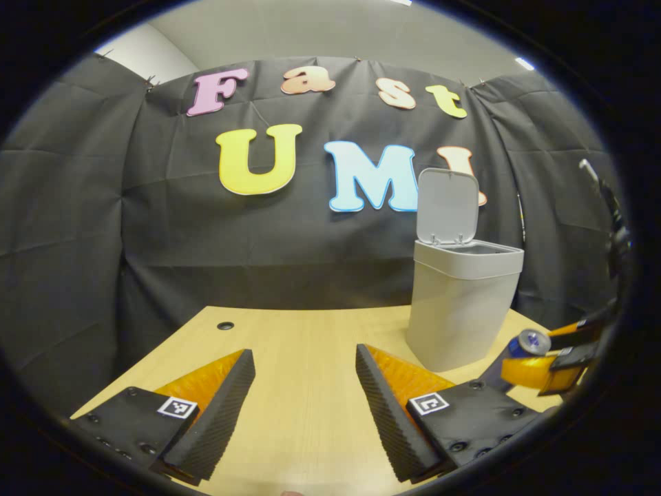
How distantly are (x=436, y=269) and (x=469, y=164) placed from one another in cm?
74.9

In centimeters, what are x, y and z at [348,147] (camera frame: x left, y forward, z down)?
(-7.9, 78.0, -44.3)

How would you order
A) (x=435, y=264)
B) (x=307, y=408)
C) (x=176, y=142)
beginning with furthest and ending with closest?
1. (x=176, y=142)
2. (x=435, y=264)
3. (x=307, y=408)

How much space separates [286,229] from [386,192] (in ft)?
1.368

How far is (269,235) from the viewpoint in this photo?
2.609 feet

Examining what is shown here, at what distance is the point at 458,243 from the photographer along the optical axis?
21.58 inches

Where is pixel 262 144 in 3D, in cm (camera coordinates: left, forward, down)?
(26.4, 78.4, -48.9)

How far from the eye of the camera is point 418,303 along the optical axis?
0.519m

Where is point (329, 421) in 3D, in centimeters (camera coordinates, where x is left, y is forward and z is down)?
(-1.4, 29.3, 37.1)

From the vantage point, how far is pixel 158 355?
1.357ft

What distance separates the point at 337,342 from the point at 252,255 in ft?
1.557

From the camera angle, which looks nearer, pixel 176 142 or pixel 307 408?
pixel 307 408

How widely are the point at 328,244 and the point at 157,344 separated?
1.056m

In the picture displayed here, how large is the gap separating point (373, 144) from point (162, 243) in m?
1.014

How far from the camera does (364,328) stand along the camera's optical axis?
68.1cm

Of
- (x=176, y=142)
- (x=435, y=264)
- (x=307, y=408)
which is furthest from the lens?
(x=176, y=142)

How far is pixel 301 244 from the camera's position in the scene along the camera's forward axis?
806 mm

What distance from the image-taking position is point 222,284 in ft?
2.643

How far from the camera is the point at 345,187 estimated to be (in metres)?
0.794

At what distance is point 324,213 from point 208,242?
0.477 meters

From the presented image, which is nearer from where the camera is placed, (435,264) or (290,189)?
(435,264)

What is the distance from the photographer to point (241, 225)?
0.784m

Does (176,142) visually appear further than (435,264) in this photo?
Yes
